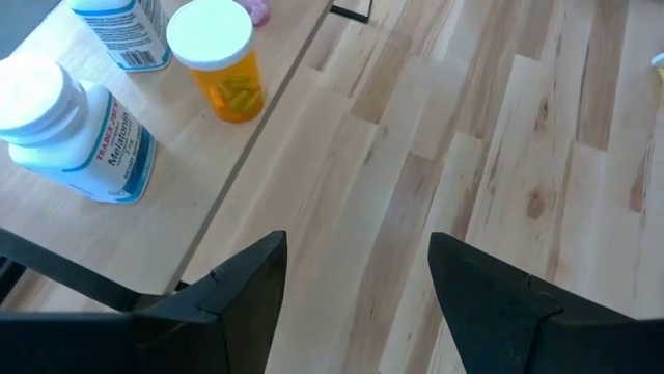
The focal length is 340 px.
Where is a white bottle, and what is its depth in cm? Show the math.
Pixel: (77, 139)
Endpoints: (48, 177), (91, 84)
Size in the image = sqrt((91 - 48)^2 + (177 - 84)^2) = 102 px
True size ≈ 5.1 cm
Distance from the camera = focal length * true size / size in the image = 340 * 5.1 / 102 = 17.0 cm
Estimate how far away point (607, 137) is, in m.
0.408
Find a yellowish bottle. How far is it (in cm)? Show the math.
Pixel: (211, 27)
Endpoints: (188, 66), (255, 55)
Size in the image = sqrt((255 - 188)^2 + (66 - 55)^2) = 68 px
True size ≈ 3.8 cm
Distance from the camera = focal length * true size / size in the image = 340 * 3.8 / 68 = 19.0 cm
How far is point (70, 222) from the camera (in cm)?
20.7
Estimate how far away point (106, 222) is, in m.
0.208
